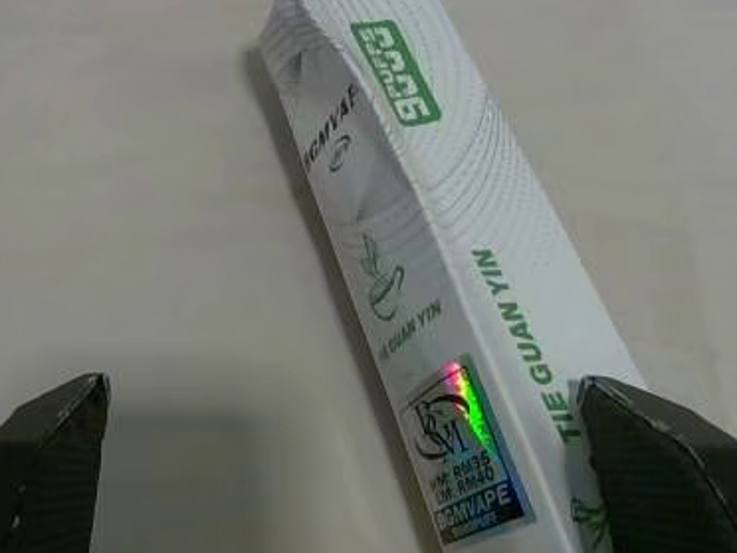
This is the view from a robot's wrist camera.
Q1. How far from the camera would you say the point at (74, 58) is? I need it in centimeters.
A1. 17.0 centimeters.

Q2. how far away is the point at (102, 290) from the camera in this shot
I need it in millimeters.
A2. 143 millimeters.

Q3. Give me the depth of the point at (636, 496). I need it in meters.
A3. 0.095 meters.

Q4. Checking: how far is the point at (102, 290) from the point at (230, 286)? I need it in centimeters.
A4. 2.4 centimeters.

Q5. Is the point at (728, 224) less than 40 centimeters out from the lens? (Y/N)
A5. Y.

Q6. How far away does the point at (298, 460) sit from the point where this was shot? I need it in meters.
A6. 0.132 meters.

